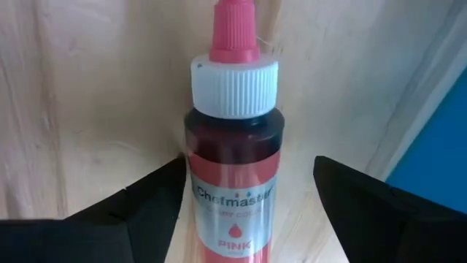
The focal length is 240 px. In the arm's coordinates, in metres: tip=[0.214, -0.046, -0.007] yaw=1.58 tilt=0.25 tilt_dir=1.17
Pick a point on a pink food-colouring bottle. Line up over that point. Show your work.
Pink food-colouring bottle: pixel (232, 169)
Going straight down, the gripper lands at: (255, 170)
Offset right in the image: about -0.016 m
Offset up in the image: about 0.018 m
Image right, in the arm's axes = (cos(yaw), sin(yaw)) = (cos(1.58), sin(1.58)) = (-0.009, 1.000)
Image up, in the arm's axes = (-sin(yaw), cos(yaw)) = (-1.000, -0.009)
Move = offset right * image right + offset up * image up = -0.016 * (-0.009, 1.000) + 0.018 * (-1.000, -0.009) = (-0.018, -0.016) m
New position = tip + move = (0.214, -0.046) + (-0.018, -0.016) = (0.196, -0.062) m
Distance to move = sqrt((-0.018)^2 + (-0.016)^2) = 0.024 m
Lined up before the move (within 0.02 m)? 0.024 >= 0.02, so no
